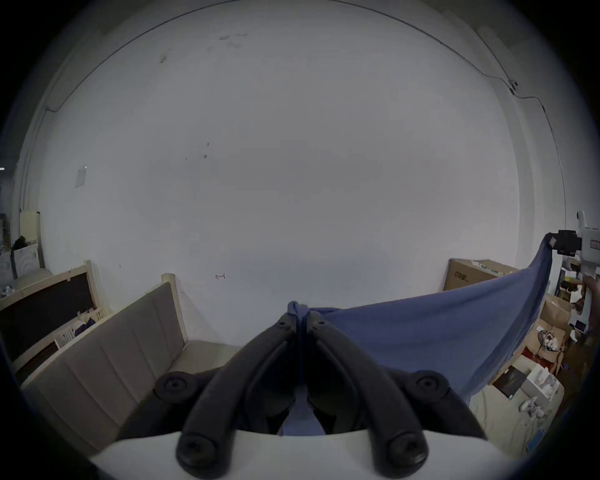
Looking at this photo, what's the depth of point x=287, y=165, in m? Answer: Maybe 0.70 meters.
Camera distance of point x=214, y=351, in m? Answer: It's about 0.72 meters away.
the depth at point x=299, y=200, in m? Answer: Around 0.72 meters.
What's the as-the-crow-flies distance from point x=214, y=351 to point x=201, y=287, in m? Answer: About 0.34 meters apart.
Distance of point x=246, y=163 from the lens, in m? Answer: I'd say 0.69 meters.
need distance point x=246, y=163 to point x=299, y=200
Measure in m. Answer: Roughly 0.28 meters.
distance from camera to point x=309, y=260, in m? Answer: Approximately 0.76 meters.
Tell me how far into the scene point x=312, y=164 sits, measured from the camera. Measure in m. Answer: Roughly 0.70 meters from the viewpoint.
